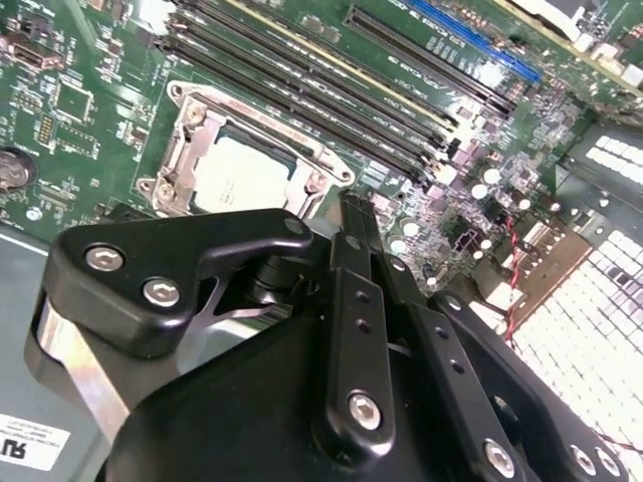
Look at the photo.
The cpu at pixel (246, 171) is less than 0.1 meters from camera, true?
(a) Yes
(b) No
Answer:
b
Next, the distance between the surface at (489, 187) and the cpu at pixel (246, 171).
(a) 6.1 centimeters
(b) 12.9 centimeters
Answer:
b
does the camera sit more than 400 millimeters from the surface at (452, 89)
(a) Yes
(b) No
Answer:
b
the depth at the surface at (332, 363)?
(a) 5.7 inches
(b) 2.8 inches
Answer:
b
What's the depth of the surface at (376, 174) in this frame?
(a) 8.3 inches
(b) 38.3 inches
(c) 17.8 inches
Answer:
a
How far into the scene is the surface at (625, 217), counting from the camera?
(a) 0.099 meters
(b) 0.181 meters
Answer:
b
